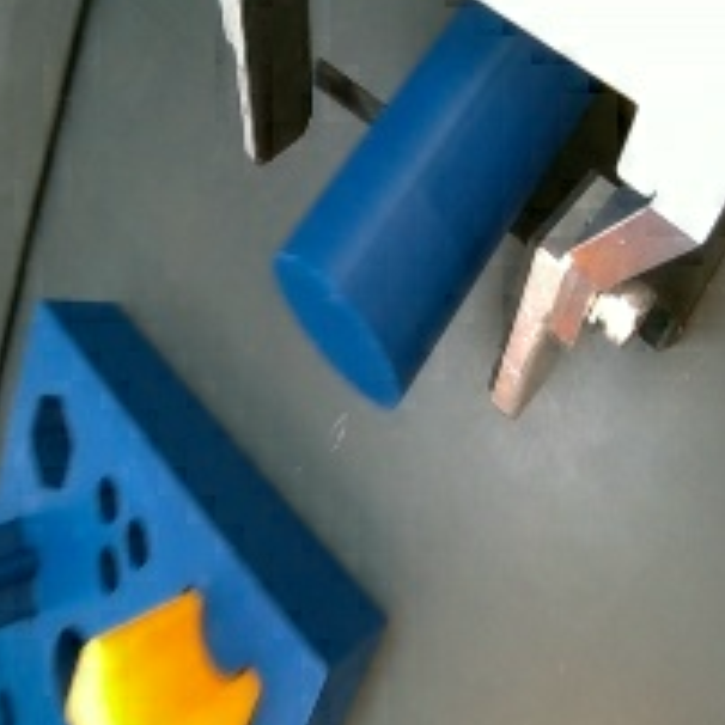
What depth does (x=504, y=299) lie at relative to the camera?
227mm

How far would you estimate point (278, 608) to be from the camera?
0.228 metres

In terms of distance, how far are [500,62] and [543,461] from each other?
0.125 metres

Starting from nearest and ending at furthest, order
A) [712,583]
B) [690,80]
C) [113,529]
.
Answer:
[690,80]
[712,583]
[113,529]

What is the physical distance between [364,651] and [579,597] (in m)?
0.091

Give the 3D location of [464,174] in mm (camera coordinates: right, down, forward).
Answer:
(24, -33, 130)

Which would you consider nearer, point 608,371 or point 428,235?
point 428,235

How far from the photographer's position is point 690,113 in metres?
0.068

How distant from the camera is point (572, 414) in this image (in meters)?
0.215

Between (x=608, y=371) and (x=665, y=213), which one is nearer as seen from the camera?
(x=665, y=213)

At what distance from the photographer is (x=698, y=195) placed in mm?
86

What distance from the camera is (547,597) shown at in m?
0.221

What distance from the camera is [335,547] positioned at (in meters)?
0.271

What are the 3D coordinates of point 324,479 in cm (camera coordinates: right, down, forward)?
(-1.8, 4.2, 27.3)

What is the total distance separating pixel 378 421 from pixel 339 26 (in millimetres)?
141

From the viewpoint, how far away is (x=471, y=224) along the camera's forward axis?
0.131 meters

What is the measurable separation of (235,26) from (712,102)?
9.6cm

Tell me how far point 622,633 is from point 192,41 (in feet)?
1.000

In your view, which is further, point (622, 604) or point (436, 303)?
point (622, 604)

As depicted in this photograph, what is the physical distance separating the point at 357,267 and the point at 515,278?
0.121 metres

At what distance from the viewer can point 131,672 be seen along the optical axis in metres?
0.215

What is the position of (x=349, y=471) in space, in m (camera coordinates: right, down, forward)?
(-0.006, 0.039, 0.266)

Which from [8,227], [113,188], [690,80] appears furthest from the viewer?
[8,227]
